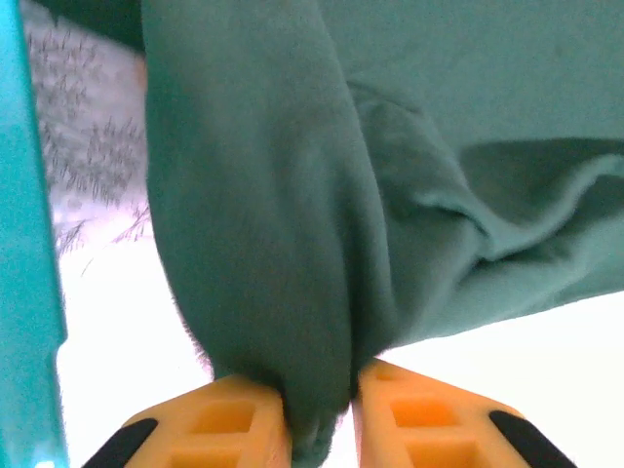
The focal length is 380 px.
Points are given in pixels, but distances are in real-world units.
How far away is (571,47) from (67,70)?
0.29 metres

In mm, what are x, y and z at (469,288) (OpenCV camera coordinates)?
(85, 30, 209)

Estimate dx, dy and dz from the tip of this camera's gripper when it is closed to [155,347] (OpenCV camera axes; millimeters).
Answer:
(-86, 25, 104)

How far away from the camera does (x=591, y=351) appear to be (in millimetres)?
292

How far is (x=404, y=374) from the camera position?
7.8 cm

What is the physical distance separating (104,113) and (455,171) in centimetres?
18.6

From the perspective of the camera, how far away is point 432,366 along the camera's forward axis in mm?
249

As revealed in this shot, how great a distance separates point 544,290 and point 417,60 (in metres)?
0.16

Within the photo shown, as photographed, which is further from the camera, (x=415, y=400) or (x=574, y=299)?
(x=574, y=299)

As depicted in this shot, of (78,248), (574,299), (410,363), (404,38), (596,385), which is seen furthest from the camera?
(596,385)

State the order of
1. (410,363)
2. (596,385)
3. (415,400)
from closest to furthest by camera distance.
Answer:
(415,400), (410,363), (596,385)

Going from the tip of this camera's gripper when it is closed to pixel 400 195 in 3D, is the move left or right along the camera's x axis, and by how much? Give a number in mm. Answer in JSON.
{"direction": "right", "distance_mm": 43}

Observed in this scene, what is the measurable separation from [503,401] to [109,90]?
0.31m

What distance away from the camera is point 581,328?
0.944 ft

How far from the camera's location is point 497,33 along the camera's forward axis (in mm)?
229

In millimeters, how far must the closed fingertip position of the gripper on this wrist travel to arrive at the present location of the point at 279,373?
18

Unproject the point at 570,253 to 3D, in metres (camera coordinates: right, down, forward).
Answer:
(0.155, 0.012, 0.227)

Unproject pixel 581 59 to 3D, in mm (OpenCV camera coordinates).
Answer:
(173, -113, 244)

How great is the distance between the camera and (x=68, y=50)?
0.586 ft

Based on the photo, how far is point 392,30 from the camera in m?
0.21

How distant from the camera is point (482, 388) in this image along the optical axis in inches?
10.32

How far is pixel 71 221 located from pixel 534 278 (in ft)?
0.83

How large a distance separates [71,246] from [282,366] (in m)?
0.15

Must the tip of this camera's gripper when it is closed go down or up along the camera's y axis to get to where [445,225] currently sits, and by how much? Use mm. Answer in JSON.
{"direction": "up", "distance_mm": 39}

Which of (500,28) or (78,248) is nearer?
(78,248)

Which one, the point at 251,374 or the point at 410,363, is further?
the point at 410,363

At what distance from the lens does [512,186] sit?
233 mm
